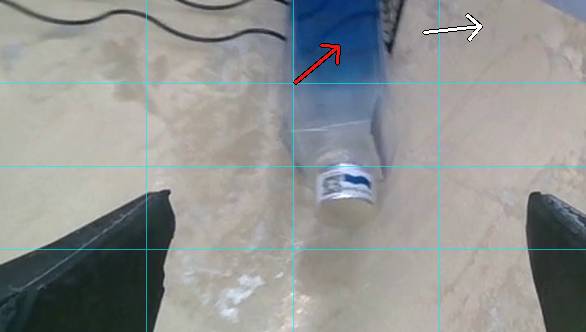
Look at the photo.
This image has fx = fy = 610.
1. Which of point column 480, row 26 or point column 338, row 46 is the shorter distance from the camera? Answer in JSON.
{"result": "point column 338, row 46"}
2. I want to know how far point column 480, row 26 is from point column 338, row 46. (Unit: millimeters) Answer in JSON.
{"result_mm": 191}
